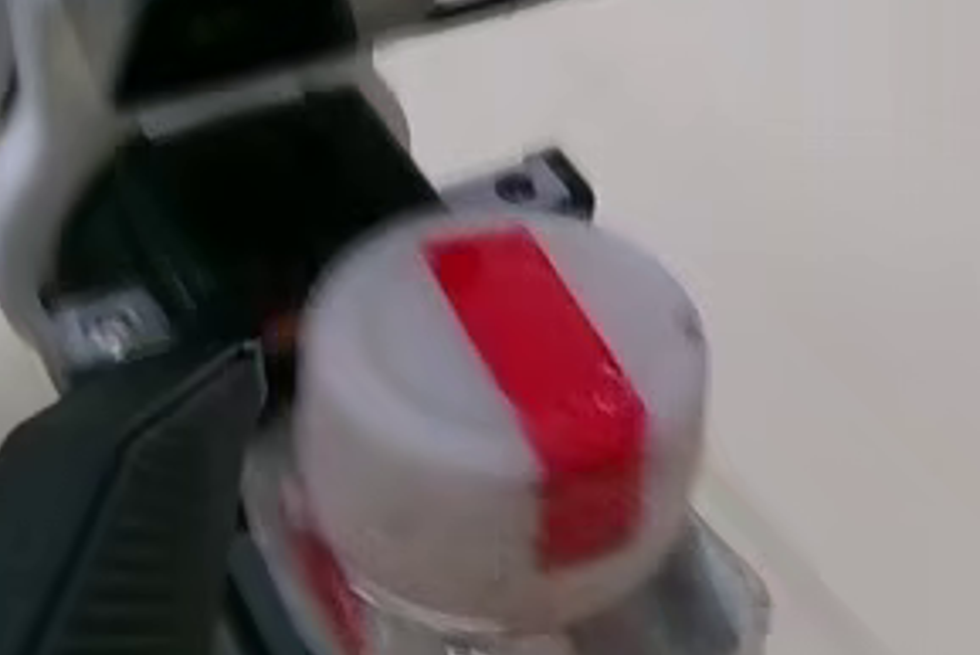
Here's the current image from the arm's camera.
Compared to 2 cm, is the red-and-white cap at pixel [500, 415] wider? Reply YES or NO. YES
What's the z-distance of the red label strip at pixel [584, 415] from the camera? 0.119 m
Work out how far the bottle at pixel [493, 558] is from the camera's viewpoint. 0.122 m
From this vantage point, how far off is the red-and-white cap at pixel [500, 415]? 0.119 m
